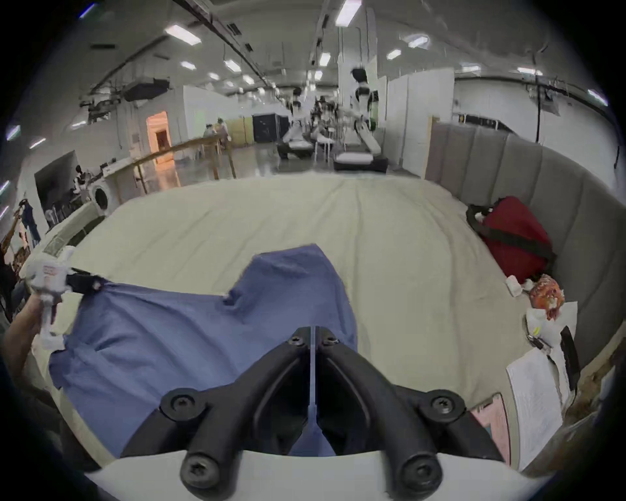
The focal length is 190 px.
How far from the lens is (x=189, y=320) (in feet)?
0.658

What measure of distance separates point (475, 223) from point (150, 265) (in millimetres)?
897

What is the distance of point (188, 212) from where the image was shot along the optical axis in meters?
0.552

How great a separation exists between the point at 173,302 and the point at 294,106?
3638 mm

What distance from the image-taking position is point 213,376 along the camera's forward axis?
0.500 feet

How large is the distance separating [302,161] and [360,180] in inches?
114.64

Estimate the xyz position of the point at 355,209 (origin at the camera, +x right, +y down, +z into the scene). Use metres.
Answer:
(0.123, -0.120, 0.520)

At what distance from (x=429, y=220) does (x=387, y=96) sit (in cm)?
372.2

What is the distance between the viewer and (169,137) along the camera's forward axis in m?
4.507

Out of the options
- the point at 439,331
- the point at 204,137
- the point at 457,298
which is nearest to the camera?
the point at 439,331

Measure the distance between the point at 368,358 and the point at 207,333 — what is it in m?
0.202

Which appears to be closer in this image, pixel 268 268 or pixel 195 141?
pixel 268 268

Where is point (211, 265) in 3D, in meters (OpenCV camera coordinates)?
(-0.201, 0.030, 0.331)

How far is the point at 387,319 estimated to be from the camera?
23.9cm

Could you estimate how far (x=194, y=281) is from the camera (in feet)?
0.972

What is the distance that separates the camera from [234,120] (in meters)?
5.722

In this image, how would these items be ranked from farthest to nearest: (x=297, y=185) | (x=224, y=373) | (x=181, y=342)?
(x=297, y=185) > (x=181, y=342) > (x=224, y=373)

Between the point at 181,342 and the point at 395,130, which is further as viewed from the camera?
the point at 395,130

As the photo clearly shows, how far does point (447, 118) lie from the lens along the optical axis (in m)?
1.457

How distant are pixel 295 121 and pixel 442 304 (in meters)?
3.702

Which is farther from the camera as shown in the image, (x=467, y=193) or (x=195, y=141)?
(x=195, y=141)

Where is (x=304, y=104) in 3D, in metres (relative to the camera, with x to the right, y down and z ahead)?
(-0.167, -2.716, 2.730)

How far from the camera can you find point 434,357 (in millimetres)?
182
